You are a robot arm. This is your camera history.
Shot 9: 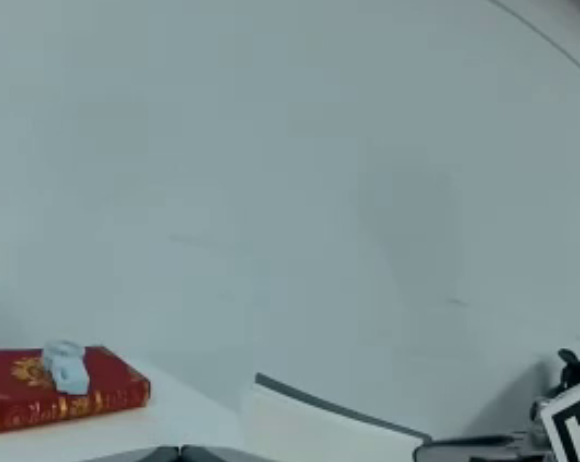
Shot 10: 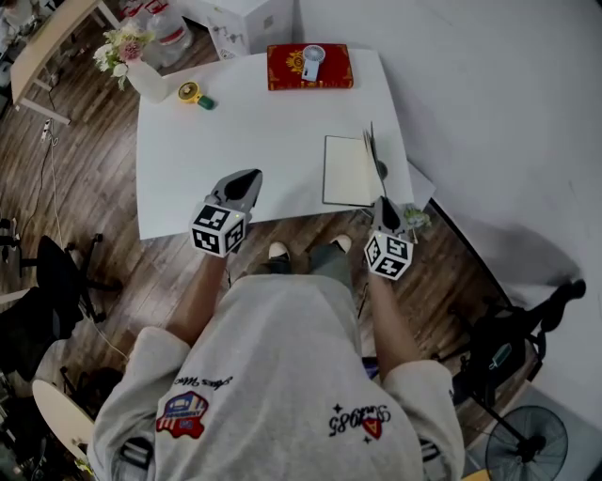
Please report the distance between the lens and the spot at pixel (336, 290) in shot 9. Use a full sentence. The distance between the lens and the spot at pixel (336, 290) in shot 9 is 86.2 centimetres.
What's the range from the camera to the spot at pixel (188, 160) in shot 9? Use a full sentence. The spot at pixel (188, 160) in shot 9 is at a depth of 77.9 centimetres.
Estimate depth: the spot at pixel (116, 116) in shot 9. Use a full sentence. Along the camera's viewing axis, the spot at pixel (116, 116) in shot 9 is 73.6 centimetres out.
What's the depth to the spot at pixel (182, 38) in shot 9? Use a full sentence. The z-distance from the camera to the spot at pixel (182, 38) in shot 9 is 79.7 centimetres.
